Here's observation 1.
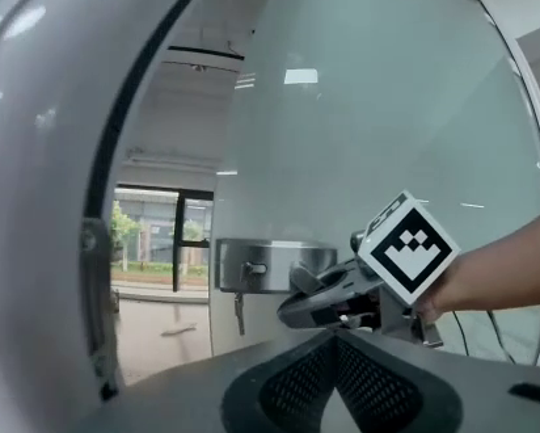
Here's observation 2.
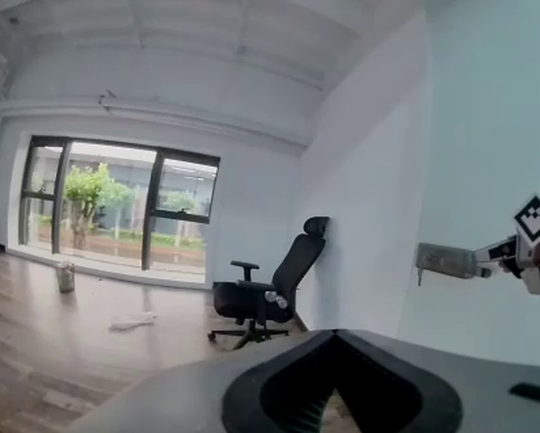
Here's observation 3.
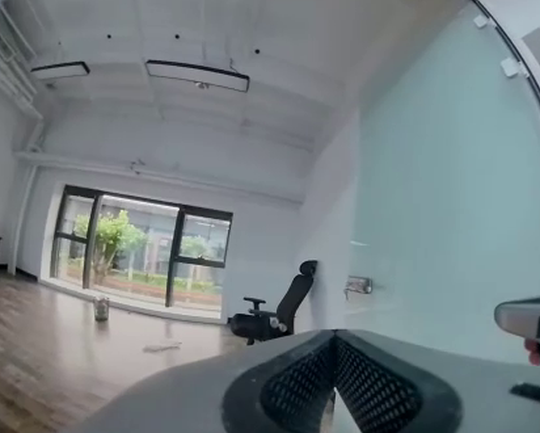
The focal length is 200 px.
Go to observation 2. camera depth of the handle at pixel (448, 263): 0.35 meters.
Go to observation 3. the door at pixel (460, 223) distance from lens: 0.42 meters.
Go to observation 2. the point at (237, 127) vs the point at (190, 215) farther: The point at (190, 215).
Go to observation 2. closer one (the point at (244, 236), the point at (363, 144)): The point at (363, 144).
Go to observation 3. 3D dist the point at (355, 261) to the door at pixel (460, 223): 0.57 meters.
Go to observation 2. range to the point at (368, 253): 0.94 meters.
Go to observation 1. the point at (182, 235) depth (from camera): 3.45 meters.
